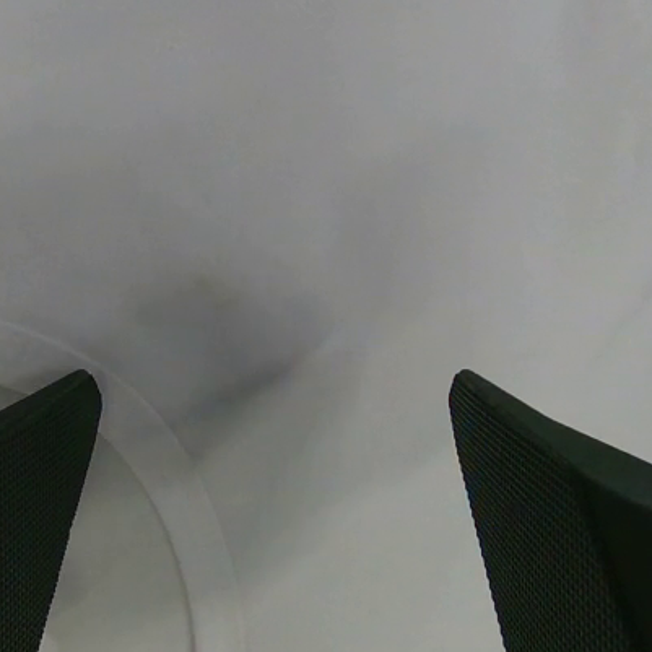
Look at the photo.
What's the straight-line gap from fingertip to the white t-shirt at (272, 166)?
54 millimetres
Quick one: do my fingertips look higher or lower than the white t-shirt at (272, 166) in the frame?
lower
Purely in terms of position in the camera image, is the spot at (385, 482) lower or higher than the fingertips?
lower
